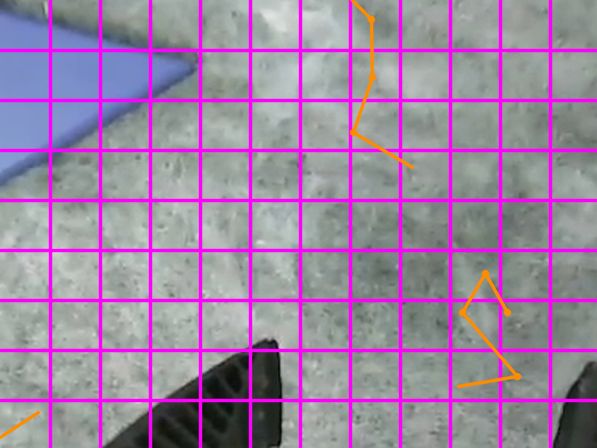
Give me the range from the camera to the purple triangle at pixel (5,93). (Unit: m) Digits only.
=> 0.138
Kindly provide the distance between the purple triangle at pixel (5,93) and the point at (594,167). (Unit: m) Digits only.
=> 0.120
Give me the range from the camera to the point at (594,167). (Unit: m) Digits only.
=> 0.147
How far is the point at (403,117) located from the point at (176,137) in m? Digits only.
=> 0.048
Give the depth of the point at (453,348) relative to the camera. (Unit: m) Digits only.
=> 0.154
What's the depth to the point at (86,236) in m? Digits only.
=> 0.151
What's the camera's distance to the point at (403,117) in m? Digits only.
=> 0.146
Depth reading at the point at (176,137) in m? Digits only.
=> 0.147
